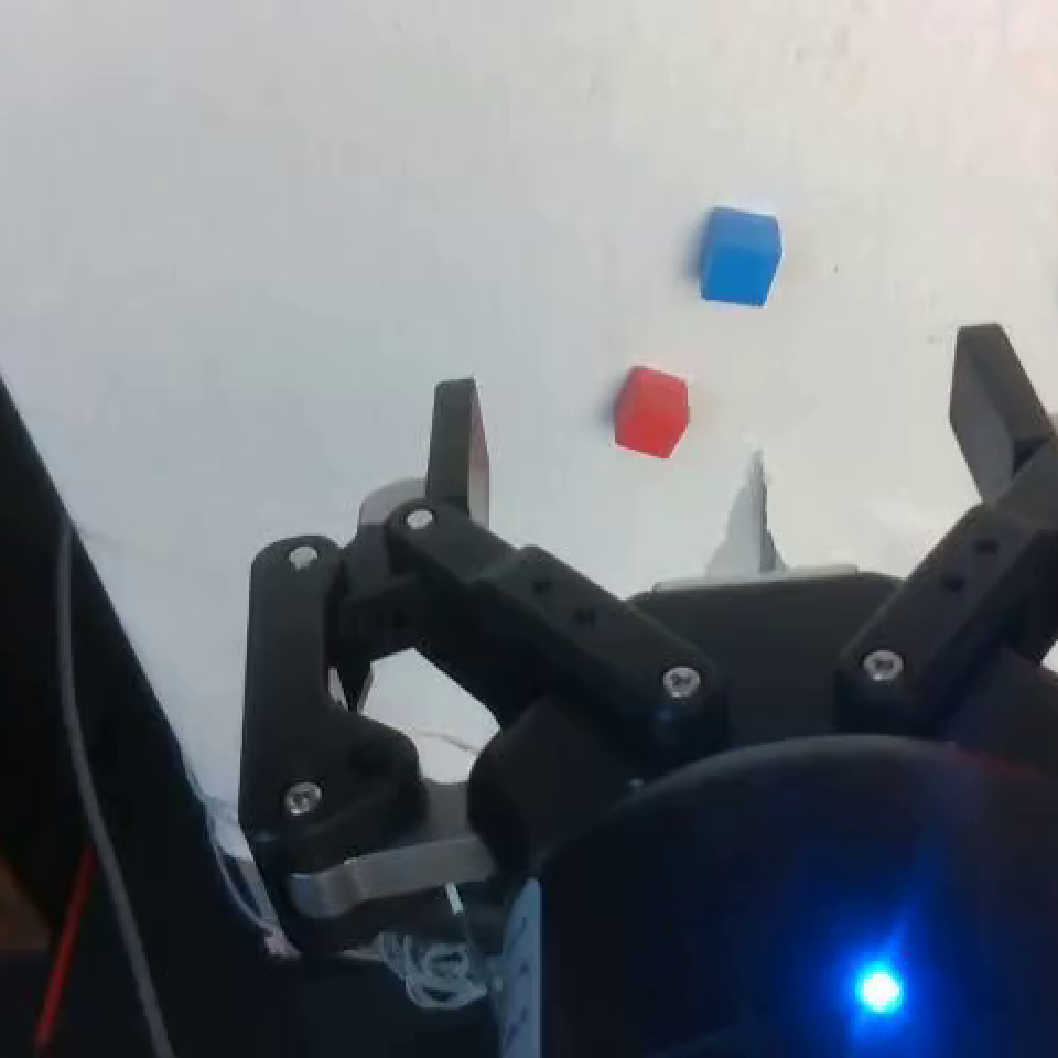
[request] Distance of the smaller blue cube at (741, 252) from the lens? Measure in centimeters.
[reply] 57.7 centimetres.
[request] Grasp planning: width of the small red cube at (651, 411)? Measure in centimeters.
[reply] 3.6 centimetres.
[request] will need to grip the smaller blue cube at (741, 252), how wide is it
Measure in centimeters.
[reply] 3.6 centimetres.
